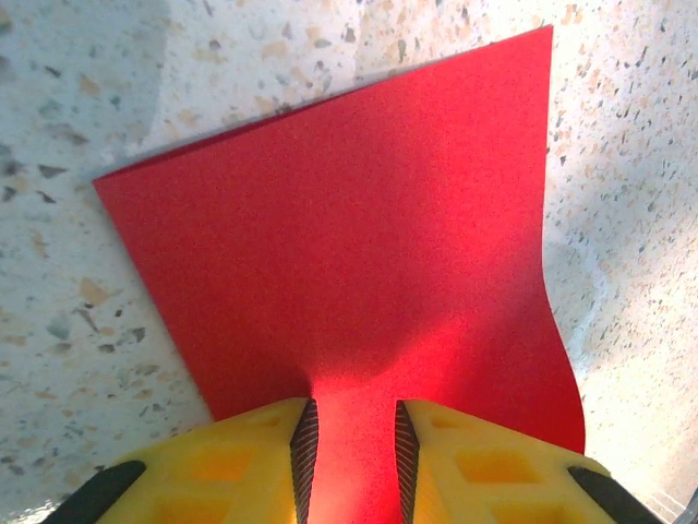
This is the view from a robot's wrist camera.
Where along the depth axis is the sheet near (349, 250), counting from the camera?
83 mm.
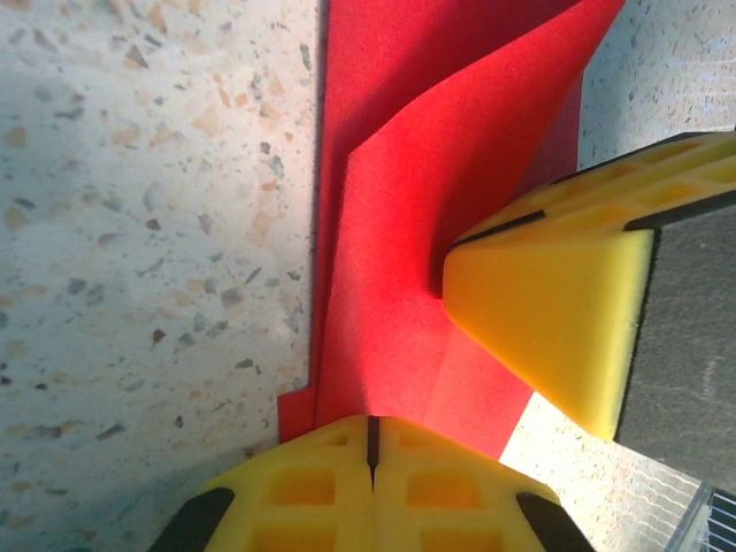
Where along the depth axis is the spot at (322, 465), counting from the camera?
70 mm.
